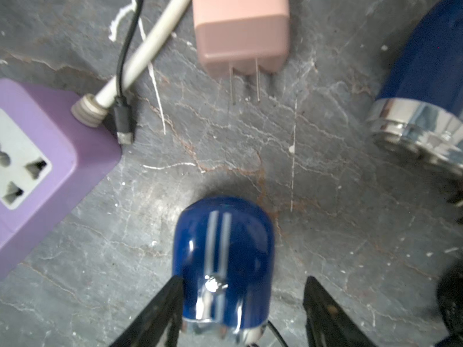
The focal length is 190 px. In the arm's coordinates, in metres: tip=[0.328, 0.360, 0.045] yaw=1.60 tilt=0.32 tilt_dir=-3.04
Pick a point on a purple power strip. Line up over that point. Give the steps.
Purple power strip: pixel (81, 151)
Where the gripper would land: (247, 283)
Error right in the image ≈ -0.079 m
Error up in the image ≈ 0.060 m
Image right, in the arm's axes = (cos(yaw), sin(yaw)) = (cos(1.60), sin(1.60)) = (-0.029, 1.000)
Image up, in the arm's axes = (-sin(yaw), cos(yaw)) = (-1.000, -0.029)
Move = error right × image right + error up × image up = -0.079 × (-0.029, 1.000) + 0.060 × (-1.000, -0.029) = (-0.058, -0.081) m
Goal = tip + move = (0.328, 0.360) + (-0.058, -0.081) = (0.270, 0.279) m
Length of the move = √((-0.058)² + (-0.081)²) = 0.100 m
Lined up to begin with (within 0.02 m)? 0.100 ≥ 0.02, so no
